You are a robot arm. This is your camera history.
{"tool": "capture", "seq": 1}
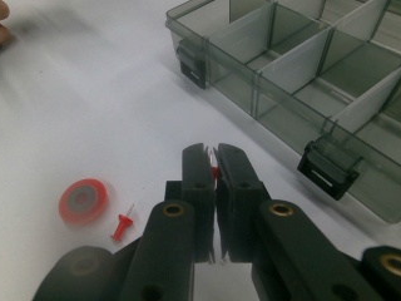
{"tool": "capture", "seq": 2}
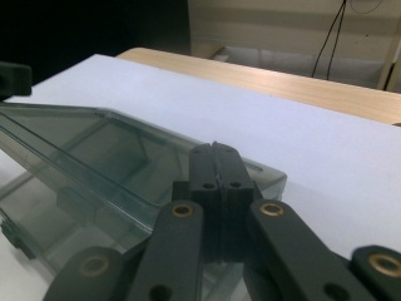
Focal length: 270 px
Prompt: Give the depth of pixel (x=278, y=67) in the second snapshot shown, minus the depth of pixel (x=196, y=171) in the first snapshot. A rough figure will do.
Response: 157 cm

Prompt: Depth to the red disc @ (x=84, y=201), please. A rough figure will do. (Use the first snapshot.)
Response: 16 cm

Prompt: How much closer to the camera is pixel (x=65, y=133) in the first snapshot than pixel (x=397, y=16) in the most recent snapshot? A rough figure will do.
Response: 93 cm

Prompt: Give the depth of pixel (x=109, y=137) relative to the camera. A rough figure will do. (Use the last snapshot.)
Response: 25 cm

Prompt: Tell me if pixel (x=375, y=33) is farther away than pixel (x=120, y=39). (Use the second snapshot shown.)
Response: Yes

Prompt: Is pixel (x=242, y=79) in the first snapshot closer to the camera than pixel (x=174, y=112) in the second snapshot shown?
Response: Yes

